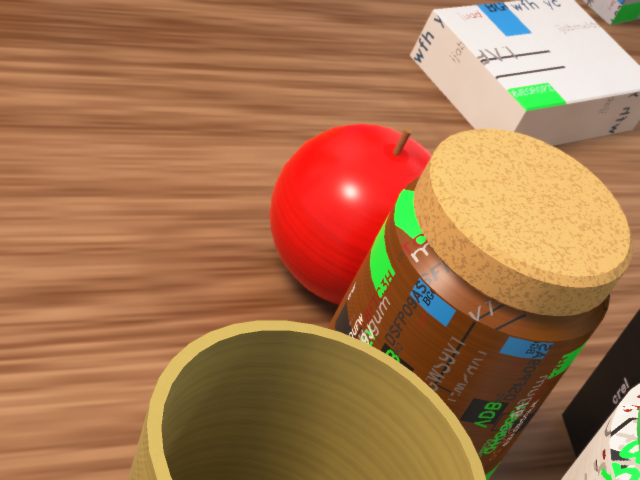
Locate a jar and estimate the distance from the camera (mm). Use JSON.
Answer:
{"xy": [491, 278], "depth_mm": 375}

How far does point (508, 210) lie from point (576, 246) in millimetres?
20

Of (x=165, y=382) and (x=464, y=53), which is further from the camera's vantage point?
(x=464, y=53)

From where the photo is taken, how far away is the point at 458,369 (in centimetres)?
39.2

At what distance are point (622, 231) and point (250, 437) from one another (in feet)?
0.390

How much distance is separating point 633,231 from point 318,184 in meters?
0.190

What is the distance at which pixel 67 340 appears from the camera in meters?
0.462

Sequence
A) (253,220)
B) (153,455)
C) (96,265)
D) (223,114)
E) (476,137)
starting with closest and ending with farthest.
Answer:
(153,455), (476,137), (96,265), (253,220), (223,114)

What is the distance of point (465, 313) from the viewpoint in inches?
15.00

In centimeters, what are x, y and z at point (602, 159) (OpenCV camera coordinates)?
(12.5, -3.6, 65.2)

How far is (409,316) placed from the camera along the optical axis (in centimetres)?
39.2

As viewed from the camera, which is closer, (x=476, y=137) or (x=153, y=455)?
(x=153, y=455)

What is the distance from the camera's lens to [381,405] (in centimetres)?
34.1

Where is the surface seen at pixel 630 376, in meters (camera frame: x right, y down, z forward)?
(0.102, 0.045, 0.484)

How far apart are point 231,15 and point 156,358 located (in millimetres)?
205

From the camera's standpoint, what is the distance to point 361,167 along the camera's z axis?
485 mm

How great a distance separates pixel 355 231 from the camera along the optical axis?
1.575 feet

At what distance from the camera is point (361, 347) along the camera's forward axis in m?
0.337
